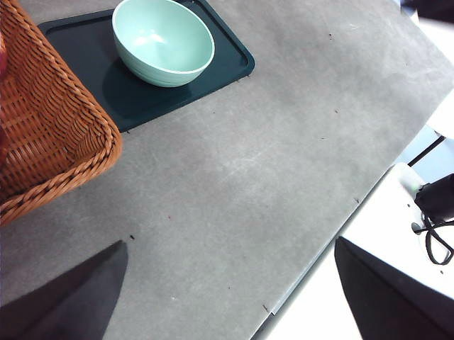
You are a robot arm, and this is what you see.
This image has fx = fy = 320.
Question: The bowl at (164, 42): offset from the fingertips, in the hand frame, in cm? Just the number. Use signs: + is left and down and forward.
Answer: 9.3, -8.0, 36.8

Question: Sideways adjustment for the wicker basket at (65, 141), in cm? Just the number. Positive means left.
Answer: 16.6

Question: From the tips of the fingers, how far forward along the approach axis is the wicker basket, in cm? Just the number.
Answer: 20.5

